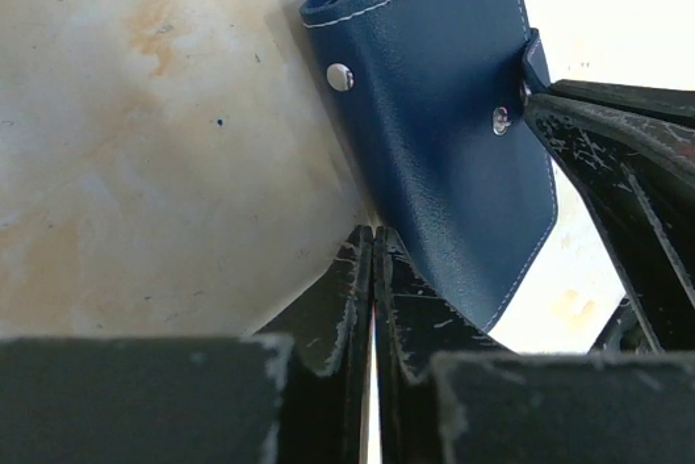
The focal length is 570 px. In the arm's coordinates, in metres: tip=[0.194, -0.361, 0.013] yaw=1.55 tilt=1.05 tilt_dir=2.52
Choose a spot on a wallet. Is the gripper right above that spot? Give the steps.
Wallet: pixel (422, 37)
Where the gripper would land: (357, 236)
Gap right in the image ≈ 0.004 m
Gap up in the image ≈ 0.051 m
Image right, in the arm's axes = (cos(yaw), sin(yaw)) = (cos(1.55), sin(1.55)) = (0.021, 1.000)
Image up, in the arm's axes = (-sin(yaw), cos(yaw)) = (-1.000, 0.021)
Move = gap right * image right + gap up * image up = 0.004 * (0.021, 1.000) + 0.051 * (-1.000, 0.021) = (-0.051, 0.005) m
Target = tip + move = (0.194, -0.361) + (-0.051, 0.005) = (0.143, -0.356) m
Length of the move = sqrt((-0.051)^2 + 0.005^2) = 0.051 m
Lined up (within 0.02 m)? 0.051 >= 0.02, so no
